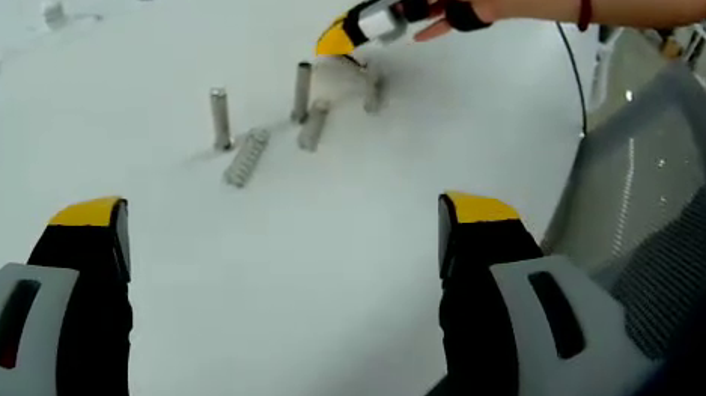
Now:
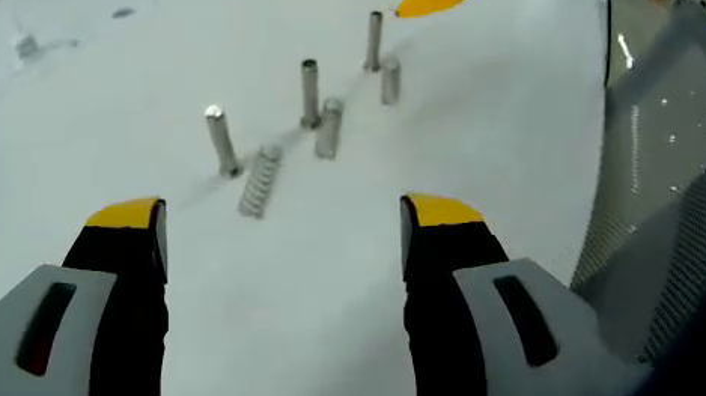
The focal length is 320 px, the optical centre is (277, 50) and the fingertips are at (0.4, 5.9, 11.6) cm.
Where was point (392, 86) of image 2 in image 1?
[375, 97]
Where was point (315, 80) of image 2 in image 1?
[308, 81]
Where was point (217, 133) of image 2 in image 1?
[217, 110]
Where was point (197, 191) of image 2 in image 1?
[190, 159]
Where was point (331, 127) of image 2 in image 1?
[317, 124]
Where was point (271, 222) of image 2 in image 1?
[254, 195]
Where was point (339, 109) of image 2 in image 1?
[326, 109]
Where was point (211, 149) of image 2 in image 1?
[209, 124]
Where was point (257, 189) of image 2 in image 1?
[244, 165]
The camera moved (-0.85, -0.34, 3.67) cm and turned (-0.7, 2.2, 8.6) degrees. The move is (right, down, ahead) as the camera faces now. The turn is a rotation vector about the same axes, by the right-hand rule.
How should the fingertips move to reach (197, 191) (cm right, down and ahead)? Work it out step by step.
Same point in image 1: (190, 159)
Lens distortion: too large to triangulate
Depth by eye ≈ 20.0 cm
Right of the camera ≈ -5.5 cm
Down from the camera ≈ 9.8 cm
Offset = (right, down, depth) − fingertips = (-5.5, 9.8, 20.0) − (0.4, 5.9, 11.6) = (-5.9, 3.9, 8.4) cm
Is that point where the fingertips would close? no
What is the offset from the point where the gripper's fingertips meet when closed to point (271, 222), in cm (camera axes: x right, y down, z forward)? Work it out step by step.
Same point in image 1: (254, 195)
Lens distortion: too large to triangulate
Depth by eye ≈ 17.8 cm
Right of the camera ≈ -0.4 cm
Down from the camera ≈ 10.7 cm
Offset = (right, down, depth) − fingertips = (-0.4, 10.7, 17.8) − (0.4, 5.9, 11.6) = (-0.8, 4.8, 6.2) cm
Is that point where the fingertips would close? no
